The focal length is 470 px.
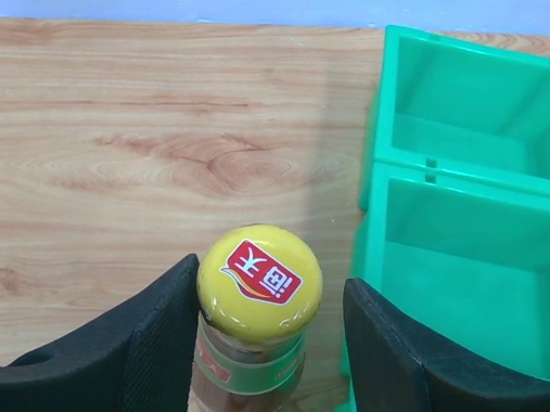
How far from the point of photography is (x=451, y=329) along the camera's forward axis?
314 mm

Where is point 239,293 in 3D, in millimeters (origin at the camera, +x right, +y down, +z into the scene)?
(-9, 22, 116)

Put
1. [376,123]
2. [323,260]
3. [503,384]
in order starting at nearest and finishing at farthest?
[503,384], [376,123], [323,260]

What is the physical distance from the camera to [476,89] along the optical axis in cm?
36.2

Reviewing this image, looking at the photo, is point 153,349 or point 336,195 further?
point 336,195

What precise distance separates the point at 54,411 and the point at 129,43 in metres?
0.411

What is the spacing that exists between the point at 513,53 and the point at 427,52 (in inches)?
2.42

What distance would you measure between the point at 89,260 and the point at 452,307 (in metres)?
0.250

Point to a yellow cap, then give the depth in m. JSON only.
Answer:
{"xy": [260, 281], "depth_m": 0.118}

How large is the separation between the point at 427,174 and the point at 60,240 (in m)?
0.243

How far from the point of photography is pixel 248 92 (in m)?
0.396

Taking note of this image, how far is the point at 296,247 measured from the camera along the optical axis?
12.4cm

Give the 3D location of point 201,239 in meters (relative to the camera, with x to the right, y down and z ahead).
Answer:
(-0.052, 0.023, 0.328)

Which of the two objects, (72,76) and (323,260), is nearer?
(323,260)

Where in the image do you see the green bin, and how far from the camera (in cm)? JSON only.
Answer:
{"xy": [481, 243], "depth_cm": 32.1}

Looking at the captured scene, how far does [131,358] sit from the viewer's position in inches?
3.15

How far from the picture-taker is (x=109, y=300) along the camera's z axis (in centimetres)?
30.0

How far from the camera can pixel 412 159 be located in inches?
11.04

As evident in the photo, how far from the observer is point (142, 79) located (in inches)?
15.36
